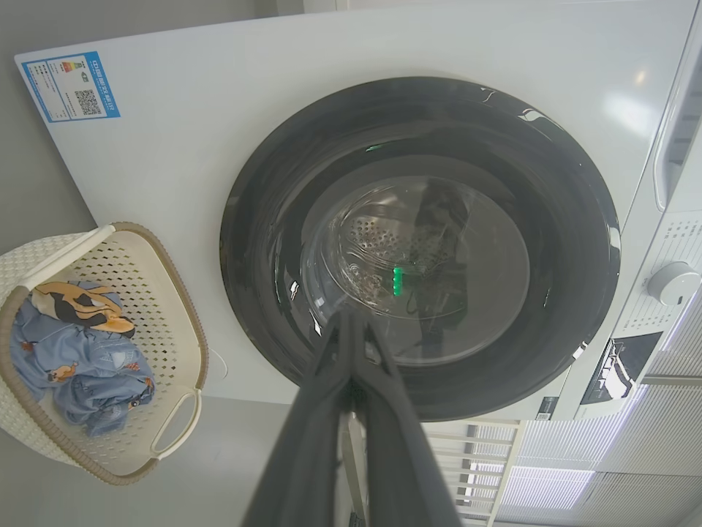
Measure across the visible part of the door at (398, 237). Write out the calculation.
Real size ≈ 45.1 cm
Edges: (231, 190), (609, 298)
Apparent size = √((609 − 231)² + (298 − 190)²) = 393 px
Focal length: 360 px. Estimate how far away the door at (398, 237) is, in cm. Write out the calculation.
Depth = focal length × real size ÷ apparent size = 360 × 45.1 ÷ 393 = 41.3 cm
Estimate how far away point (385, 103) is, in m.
0.335
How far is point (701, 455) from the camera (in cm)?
187.5
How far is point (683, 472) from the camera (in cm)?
196.6
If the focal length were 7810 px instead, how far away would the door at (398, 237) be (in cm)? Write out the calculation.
Depth = focal length × real size ÷ apparent size = 7810 × 45.1 ÷ 393 = 896.3 cm
